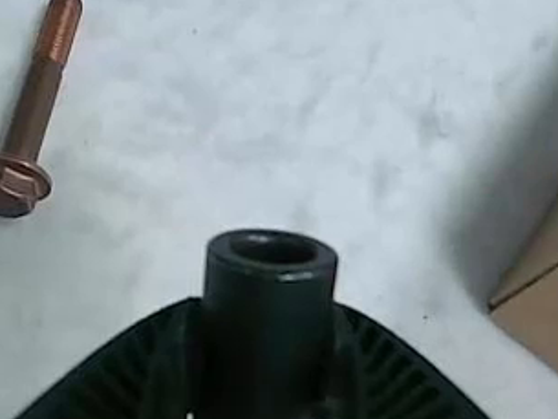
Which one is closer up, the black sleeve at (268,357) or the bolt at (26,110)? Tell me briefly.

Closer: the black sleeve

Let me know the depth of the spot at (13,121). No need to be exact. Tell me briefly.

229 millimetres or so.

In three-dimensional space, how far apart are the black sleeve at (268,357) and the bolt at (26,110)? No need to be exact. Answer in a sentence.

My estimate is 137 millimetres.

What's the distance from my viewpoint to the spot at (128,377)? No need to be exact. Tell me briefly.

Looks like 114 millimetres.

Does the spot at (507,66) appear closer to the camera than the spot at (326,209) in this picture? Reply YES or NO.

NO.

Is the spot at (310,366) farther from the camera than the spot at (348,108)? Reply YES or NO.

NO.

